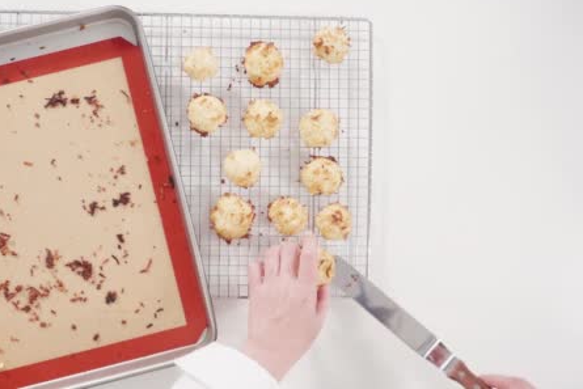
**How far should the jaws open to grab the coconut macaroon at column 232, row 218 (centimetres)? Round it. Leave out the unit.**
6

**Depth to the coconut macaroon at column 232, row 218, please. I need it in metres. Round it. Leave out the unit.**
1.07

